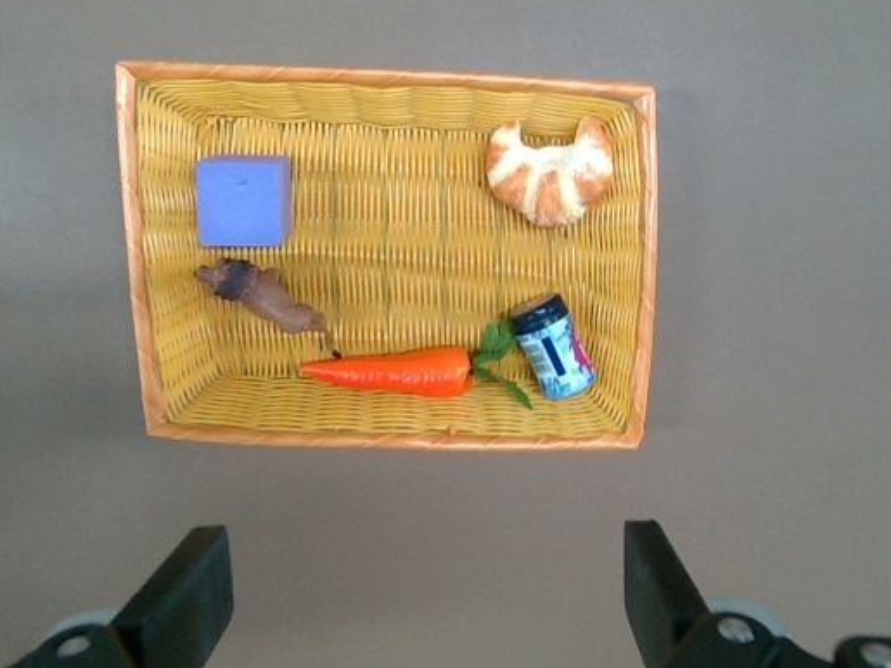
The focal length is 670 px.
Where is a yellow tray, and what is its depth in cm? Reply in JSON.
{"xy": [403, 250], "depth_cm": 56.6}
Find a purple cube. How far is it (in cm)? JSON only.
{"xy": [246, 199], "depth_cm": 49.0}
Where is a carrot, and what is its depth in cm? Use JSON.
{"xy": [442, 371], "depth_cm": 54.8}
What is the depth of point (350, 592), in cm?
61.0
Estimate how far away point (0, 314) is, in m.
0.564
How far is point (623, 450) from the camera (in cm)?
60.3
